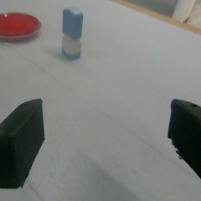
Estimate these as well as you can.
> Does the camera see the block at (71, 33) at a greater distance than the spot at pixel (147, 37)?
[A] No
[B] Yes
A
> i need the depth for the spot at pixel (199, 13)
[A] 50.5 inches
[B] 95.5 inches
B
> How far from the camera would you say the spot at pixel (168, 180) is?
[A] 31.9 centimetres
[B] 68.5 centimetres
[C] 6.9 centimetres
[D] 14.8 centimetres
D
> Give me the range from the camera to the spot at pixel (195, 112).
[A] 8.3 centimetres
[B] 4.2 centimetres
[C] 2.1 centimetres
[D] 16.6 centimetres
A
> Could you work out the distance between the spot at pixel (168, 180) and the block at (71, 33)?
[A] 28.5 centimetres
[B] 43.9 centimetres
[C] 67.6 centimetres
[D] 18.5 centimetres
D
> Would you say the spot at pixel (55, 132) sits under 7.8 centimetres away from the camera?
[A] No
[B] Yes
A
